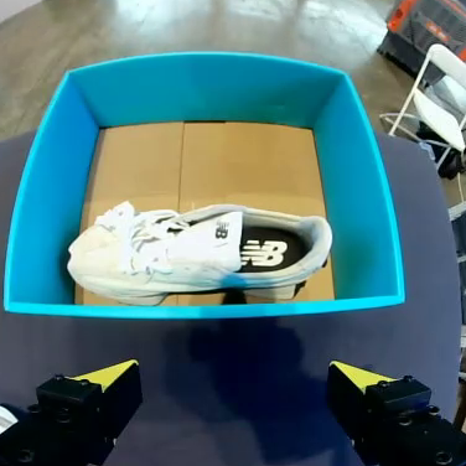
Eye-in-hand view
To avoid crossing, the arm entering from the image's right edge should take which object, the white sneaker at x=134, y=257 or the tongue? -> the tongue
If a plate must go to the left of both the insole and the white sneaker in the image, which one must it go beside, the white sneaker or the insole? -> the white sneaker
